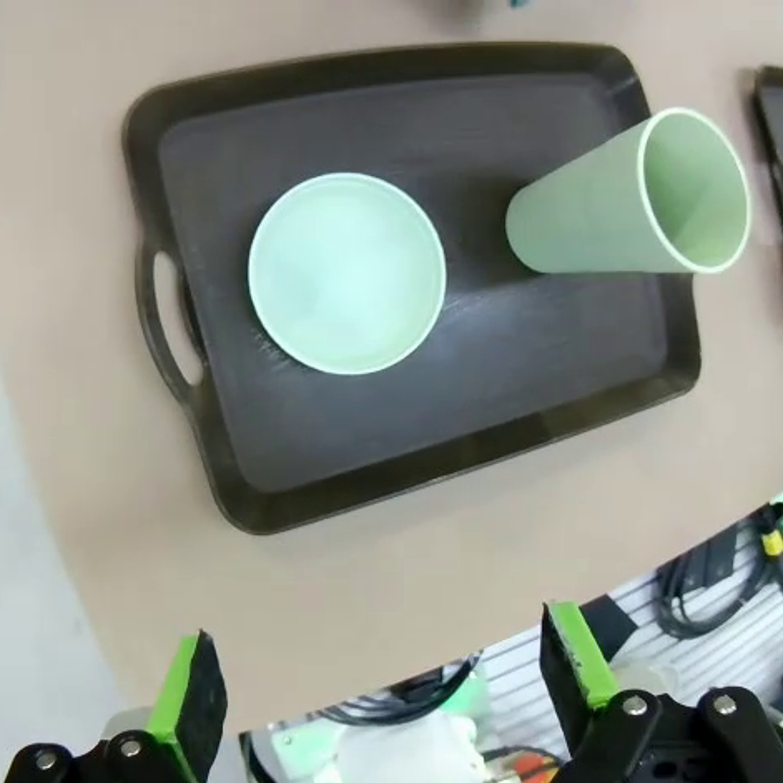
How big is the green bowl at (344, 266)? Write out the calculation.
True size ≈ 12.0 cm
Edge pixels: (346, 173), (346, 374)
Apparent size = 374 − 173 = 201 px
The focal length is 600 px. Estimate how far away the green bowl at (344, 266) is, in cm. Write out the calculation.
Depth = focal length × true size ÷ apparent size = 600 × 12.0 ÷ 201 = 35.8 cm
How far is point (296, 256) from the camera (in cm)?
36.4
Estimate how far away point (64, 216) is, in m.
0.34
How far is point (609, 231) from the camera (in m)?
0.29
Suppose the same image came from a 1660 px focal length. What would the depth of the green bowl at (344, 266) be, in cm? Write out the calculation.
Depth = focal length × true size ÷ apparent size = 1660 × 12.0 ÷ 201 = 99.1 cm
